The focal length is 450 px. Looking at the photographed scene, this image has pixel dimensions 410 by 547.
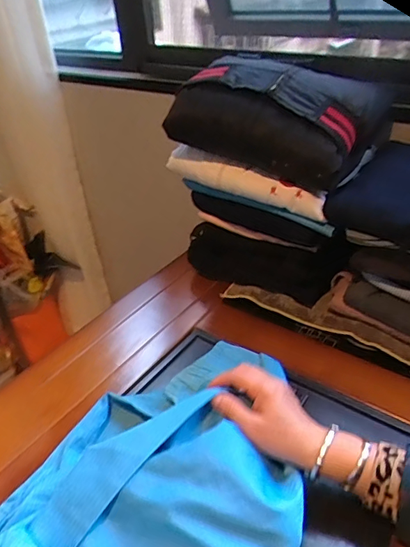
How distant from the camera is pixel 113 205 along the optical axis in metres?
1.152

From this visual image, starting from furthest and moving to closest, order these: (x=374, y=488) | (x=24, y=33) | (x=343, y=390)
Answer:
(x=24, y=33) → (x=343, y=390) → (x=374, y=488)

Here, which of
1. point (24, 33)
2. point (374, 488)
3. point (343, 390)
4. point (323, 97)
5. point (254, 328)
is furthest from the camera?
point (24, 33)

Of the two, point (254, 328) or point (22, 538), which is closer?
point (22, 538)

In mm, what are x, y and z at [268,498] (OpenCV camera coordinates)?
(58, 206, 412)

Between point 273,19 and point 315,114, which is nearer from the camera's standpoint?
point 315,114

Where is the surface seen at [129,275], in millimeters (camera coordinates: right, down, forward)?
(-215, 5, 1305)

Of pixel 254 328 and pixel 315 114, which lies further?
pixel 254 328

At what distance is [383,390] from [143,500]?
0.335m

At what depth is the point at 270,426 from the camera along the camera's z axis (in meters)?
0.448

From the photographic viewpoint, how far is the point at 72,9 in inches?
37.37

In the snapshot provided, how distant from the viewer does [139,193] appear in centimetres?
108.0

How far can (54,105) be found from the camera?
949 millimetres

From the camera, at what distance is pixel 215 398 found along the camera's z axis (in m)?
0.475

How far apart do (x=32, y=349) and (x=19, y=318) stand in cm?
9.5

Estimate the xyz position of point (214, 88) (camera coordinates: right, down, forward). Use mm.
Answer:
(11, -231, 571)

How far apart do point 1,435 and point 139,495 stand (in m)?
0.237

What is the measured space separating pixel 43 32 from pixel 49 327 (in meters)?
0.735

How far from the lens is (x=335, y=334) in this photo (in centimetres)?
62.8

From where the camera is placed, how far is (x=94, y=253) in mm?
1139

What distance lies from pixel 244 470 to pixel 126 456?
0.118 meters

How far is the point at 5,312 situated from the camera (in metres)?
1.151

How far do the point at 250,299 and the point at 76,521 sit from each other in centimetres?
38.3
